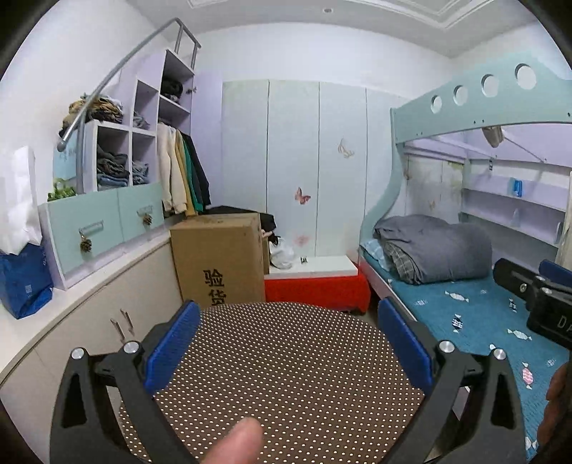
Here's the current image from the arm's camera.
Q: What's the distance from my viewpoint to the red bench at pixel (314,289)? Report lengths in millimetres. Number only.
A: 1512
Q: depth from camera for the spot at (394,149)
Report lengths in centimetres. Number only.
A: 156.8
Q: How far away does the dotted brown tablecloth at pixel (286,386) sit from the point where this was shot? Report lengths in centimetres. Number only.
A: 32.8
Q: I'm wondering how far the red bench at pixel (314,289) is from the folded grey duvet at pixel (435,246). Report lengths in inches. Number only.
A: 34.9
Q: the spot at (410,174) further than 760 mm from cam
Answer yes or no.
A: Yes
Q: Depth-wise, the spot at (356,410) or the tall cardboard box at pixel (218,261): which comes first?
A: spot at (356,410)
